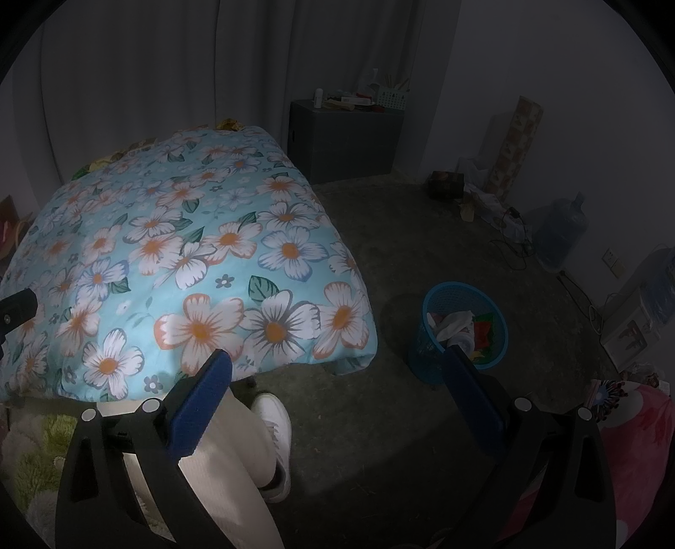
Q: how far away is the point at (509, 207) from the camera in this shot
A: 1314 mm
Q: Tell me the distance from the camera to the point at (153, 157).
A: 372 mm
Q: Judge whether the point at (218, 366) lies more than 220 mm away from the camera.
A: no
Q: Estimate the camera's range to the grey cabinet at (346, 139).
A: 1186 mm
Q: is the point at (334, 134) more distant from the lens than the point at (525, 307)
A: yes
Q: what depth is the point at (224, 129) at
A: 487 mm
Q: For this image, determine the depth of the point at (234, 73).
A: 843 mm
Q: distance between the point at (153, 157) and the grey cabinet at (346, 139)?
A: 1026 mm
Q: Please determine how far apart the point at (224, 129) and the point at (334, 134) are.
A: 786 mm
